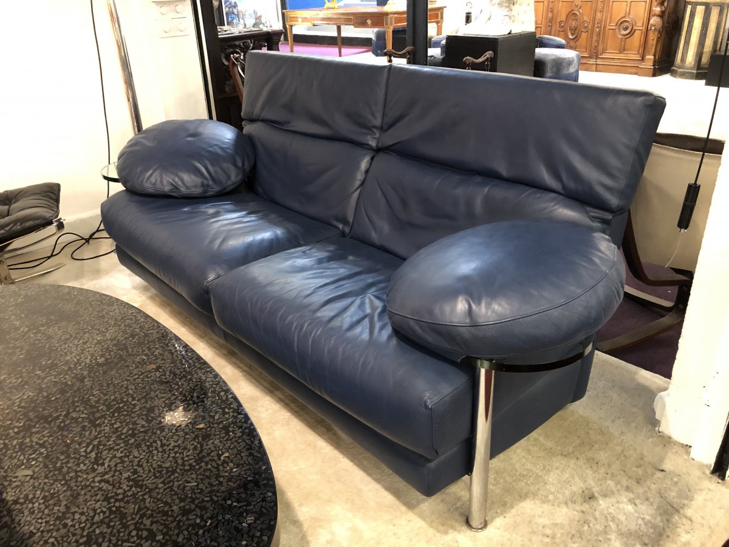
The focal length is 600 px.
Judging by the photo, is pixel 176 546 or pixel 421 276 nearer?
pixel 176 546

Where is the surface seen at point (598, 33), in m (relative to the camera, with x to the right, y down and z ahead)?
(1.16, -1.19, 2.97)

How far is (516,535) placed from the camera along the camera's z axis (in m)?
1.33

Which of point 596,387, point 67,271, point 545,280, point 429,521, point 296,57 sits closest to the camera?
point 545,280

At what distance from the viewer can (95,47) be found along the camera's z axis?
2.92 m

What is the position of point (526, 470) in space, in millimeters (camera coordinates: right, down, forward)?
(410, 498, 1509)

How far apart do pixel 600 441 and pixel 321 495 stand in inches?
29.7

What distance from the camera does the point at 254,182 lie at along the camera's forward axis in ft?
7.97

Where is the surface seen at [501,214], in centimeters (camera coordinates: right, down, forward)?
(37, -16, 159)

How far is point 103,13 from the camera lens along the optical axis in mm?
2893

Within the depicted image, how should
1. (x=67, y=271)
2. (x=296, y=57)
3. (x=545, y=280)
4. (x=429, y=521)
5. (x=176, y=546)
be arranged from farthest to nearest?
1. (x=67, y=271)
2. (x=296, y=57)
3. (x=429, y=521)
4. (x=545, y=280)
5. (x=176, y=546)

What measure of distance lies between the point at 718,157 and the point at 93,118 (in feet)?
9.04

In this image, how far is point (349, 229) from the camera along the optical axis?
2027 mm

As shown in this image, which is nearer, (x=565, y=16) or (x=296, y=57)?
(x=296, y=57)

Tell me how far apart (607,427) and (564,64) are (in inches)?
70.7

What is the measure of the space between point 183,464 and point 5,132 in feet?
7.98

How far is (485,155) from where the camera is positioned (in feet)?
5.39

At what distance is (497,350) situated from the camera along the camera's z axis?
1116mm

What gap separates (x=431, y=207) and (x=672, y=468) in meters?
0.94

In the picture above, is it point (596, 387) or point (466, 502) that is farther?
point (596, 387)

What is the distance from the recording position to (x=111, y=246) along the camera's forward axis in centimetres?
301

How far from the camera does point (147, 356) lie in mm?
1318

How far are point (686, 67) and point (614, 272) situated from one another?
5.50ft
